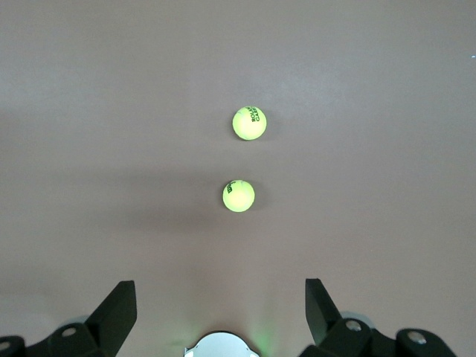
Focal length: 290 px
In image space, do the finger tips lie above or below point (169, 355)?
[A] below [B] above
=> B
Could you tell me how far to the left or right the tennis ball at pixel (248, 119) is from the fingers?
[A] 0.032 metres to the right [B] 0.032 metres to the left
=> A
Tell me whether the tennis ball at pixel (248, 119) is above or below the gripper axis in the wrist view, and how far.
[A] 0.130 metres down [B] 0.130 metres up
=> B
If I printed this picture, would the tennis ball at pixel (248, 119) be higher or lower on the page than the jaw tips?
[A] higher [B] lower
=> A
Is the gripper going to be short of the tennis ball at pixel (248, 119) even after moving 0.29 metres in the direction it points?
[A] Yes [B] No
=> A
